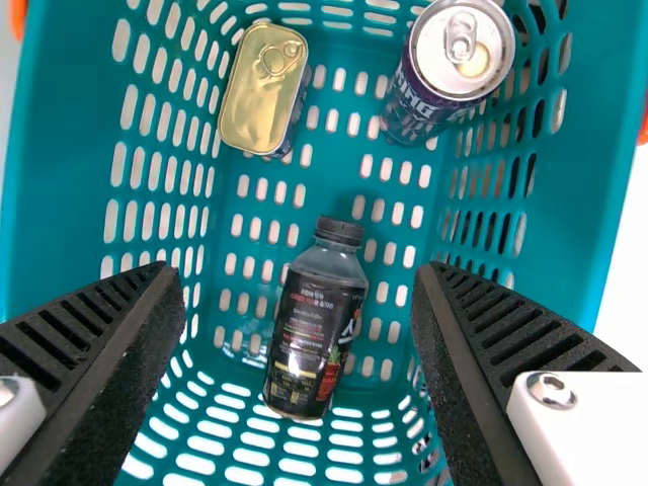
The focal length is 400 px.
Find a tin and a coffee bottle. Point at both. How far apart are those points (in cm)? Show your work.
Tin: at (265, 90), depth ≈ 31.1 cm
Coffee bottle: at (312, 339), depth ≈ 30.3 cm
Gap across the image ≈ 19.8 cm
Depth gap = 31.1 - 30.3 = 0.8 cm
Total distance = sqrt(gap across the image^2 + depth gap^2) = sqrt(19.8^2 + 0.8^2) = 19.8 cm
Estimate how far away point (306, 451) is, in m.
0.296
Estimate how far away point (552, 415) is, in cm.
6.0
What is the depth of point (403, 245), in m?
0.364
